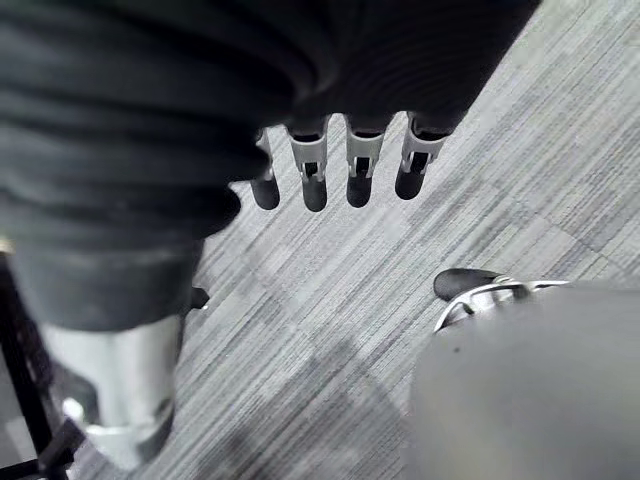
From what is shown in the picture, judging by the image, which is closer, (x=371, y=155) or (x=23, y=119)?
(x=23, y=119)

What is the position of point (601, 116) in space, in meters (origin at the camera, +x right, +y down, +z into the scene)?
(0.514, -0.239, 0.527)

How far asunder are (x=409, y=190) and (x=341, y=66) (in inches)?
5.02

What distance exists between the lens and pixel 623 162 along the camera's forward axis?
50.2 cm

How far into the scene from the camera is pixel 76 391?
0.218 feet

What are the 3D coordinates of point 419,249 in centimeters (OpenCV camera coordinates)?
(20.9, -0.4, 58.9)

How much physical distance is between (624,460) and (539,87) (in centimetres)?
65.9

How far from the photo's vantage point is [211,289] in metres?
0.73

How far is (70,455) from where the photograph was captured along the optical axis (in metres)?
0.72

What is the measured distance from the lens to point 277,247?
2.278 ft

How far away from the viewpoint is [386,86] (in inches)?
2.84

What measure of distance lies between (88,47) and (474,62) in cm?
7.5

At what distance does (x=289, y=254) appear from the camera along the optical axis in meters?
0.68

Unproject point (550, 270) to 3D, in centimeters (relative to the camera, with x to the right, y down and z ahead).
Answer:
(40.2, 3.2, 50.9)

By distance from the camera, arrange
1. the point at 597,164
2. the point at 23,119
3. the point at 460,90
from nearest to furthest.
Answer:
the point at 23,119
the point at 460,90
the point at 597,164

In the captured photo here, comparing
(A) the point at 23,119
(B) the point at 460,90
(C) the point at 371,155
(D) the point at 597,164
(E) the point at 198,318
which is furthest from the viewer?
(E) the point at 198,318

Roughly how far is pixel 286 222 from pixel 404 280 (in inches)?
11.52

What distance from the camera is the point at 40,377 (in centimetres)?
85.6

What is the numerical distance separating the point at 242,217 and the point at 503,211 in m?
0.56

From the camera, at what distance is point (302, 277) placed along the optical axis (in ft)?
2.16

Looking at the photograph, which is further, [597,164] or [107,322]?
[597,164]

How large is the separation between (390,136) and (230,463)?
76.9cm

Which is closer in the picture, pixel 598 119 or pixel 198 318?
pixel 598 119
